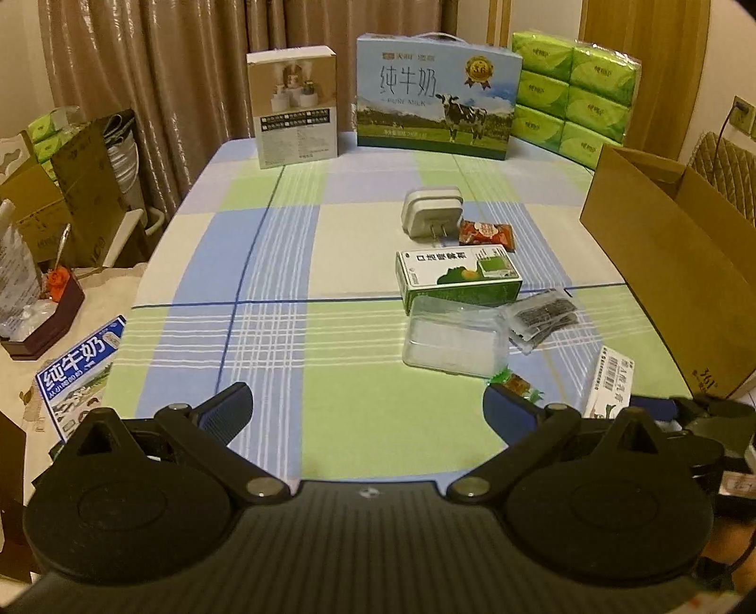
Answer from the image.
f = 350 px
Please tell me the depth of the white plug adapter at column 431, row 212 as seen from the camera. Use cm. 36.0
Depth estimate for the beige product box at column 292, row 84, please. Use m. 0.440
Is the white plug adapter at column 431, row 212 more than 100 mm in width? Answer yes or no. No.
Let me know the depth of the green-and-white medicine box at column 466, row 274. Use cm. 31.7
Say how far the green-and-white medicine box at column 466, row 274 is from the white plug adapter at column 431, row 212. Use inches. 3.3
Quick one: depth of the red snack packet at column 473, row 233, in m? 0.388
